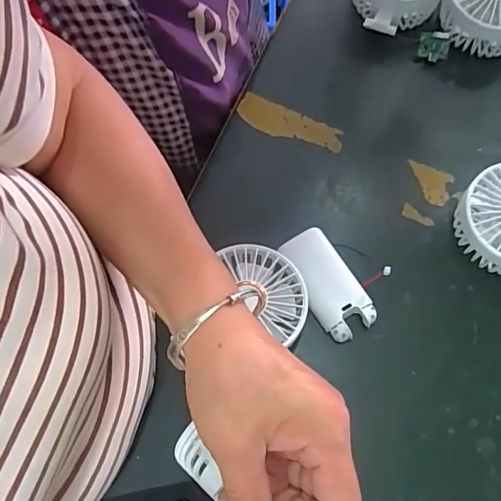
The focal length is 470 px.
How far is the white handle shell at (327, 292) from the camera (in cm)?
38.1
